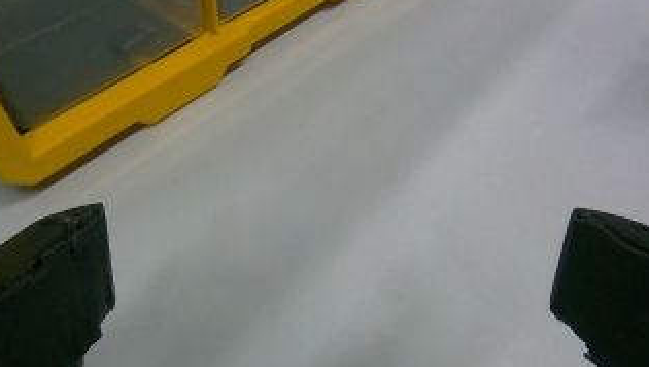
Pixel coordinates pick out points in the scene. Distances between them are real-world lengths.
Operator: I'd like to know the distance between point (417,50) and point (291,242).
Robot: 17.2 cm
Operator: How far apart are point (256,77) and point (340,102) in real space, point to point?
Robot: 5.4 cm
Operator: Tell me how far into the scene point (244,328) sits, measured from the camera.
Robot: 17.2 cm
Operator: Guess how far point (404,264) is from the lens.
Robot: 19.9 cm
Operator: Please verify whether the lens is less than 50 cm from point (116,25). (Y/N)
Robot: Y
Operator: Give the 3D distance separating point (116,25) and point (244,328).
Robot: 14.7 cm
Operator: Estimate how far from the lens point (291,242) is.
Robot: 20.0 cm
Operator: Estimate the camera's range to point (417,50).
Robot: 30.5 cm
